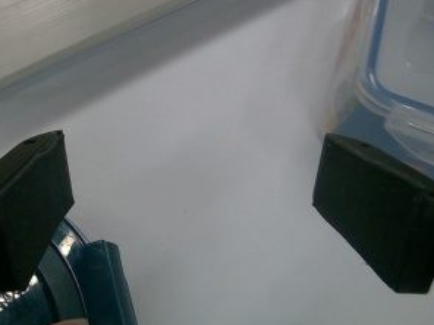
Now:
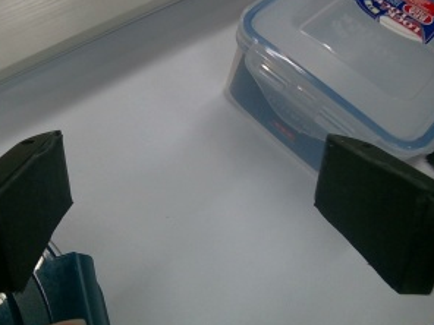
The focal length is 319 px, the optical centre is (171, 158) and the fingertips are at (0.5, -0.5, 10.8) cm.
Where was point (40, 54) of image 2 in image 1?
[60, 53]
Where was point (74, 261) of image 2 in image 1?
[102, 249]
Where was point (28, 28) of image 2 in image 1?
[49, 28]
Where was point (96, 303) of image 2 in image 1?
[122, 291]
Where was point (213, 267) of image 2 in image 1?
[228, 260]
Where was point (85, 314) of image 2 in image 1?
[114, 299]
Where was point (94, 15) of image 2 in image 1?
[112, 15]
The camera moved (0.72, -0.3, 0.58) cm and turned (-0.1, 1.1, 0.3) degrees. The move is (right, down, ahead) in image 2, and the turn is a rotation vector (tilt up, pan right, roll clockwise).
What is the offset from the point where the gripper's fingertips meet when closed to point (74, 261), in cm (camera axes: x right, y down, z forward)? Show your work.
In image 1: (102, 249)
Lens distortion: small
Corrected for the turn = (102, 249) rotated by (0.1, -1.1, -0.3) degrees = (96, 249)
Shift in x = 96 - 74 = 22 px
Pixels from centre = 96 - 171 = -75 px
Depth = (focal length * move right - pixels from centre * move ahead) / shift = (319 * 0.72 - (-75) * 0.58) / 22 = (229.68 - (-43.5)) / 22 = 273.18 / 22 = 12.4 cm
Right of the camera = (x - centre x) * depth / focal length = (74 - 171) * 12.4 / 319 = -3.8 cm
Down from the camera = (y - centre y) * depth / focal length = (261 - 158) * 12.4 / 319 = 4.0 cm
From the fingertips = (right, down, depth) - fingertips = (-3.8, 4.0, 12.4) - (0.5, -0.5, 10.8) = (-4.3, 4.5, 1.6) cm
Would the fingertips close on that exact spot? no
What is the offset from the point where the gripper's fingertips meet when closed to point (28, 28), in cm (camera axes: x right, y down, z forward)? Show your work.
In image 1: (49, 28)
Lens distortion: small
Corrected for the turn = (49, 28) rotated by (0.1, -1.1, -0.3) degrees = (41, 27)
Shift in x = 41 - 28 = 13 px
Pixels from centre = 41 - 171 = -130 px
Depth = (focal length * move right - pixels from centre * move ahead) / shift = (319 * 0.72 - (-130) * 0.58) / 13 = (229.68 - (-75.4)) / 13 = 305.08 / 13 = 23.5 cm
Right of the camera = (x - centre x) * depth / focal length = (28 - 171) * 23.5 / 319 = -10.5 cm
Down from the camera = (y - centre y) * depth / focal length = (28 - 158) * 23.5 / 319 = -9.6 cm
From the fingertips = (right, down, depth) - fingertips = (-10.5, -9.6, 23.5) - (0.5, -0.5, 10.8) = (-11.0, -9.1, 12.7) cm
Would the fingertips close on that exact spot? no
